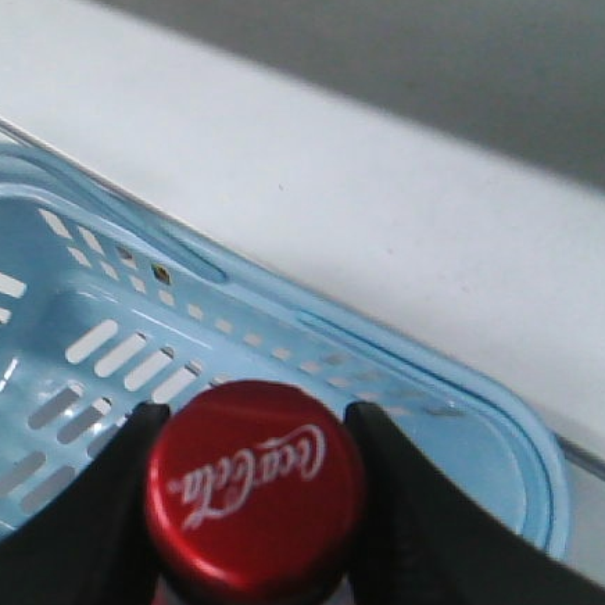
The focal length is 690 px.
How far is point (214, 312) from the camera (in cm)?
36.1
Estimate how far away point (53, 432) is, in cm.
39.1
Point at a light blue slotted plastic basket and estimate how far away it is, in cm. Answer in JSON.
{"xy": [14, 303], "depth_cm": 38.3}
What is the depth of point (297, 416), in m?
0.089
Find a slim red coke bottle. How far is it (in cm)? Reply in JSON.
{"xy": [254, 483], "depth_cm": 8.2}
